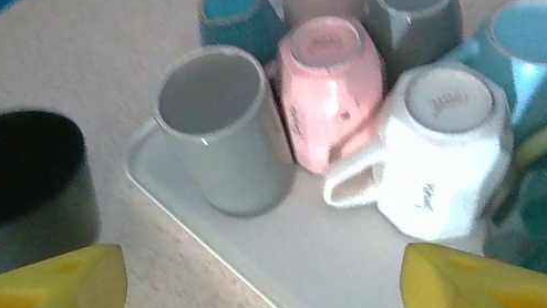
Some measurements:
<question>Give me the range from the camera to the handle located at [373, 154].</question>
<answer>It's about 0.266 metres away.</answer>
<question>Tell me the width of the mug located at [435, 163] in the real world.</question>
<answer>Approximately 0.080 metres.</answer>
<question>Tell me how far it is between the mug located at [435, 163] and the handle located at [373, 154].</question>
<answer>Just about 0.041 metres.</answer>
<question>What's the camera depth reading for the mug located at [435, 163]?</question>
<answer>Roughly 0.232 metres from the viewpoint.</answer>
